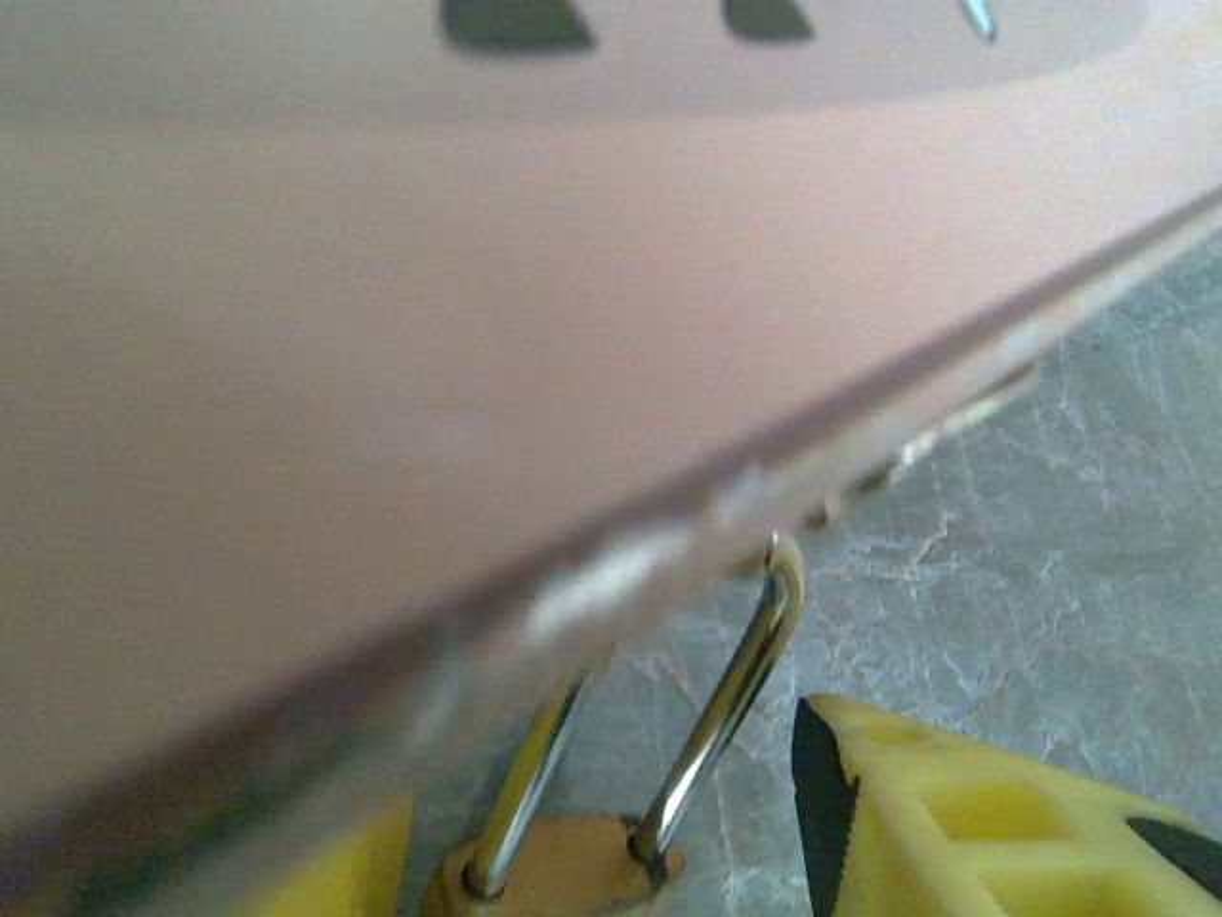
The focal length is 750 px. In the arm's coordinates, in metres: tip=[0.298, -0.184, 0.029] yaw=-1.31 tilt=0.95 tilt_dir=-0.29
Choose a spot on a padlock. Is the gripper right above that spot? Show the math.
Padlock: at (554, 870)
Going straight down, the gripper lands at: (532, 734)
Offset right in the picture ≈ -0.008 m, after correcting for the viewing angle (in raw pixels, the point is right of the landing spot)
Offset up in the picture ≈ -0.013 m
Picture right, in the arm's axes = (cos(yaw), sin(yaw)) = (cos(-1.31), sin(-1.31)) = (0.258, -0.966)
Picture up, in the arm's axes = (-sin(yaw), cos(yaw)) = (0.966, 0.258)
Move = offset right × picture right + offset up × picture up = -0.008 × (0.258, -0.966) + (-0.013) × (0.966, 0.258) = (-0.015, 0.004) m
New position = tip + move = (0.298, -0.184) + (-0.015, 0.004) = (0.283, -0.180) m
Distance to move = √((-0.015)² + 0.004²) = 0.016 m
Lined up (within 0.02 m)? 0.016 < 0.02, so yes
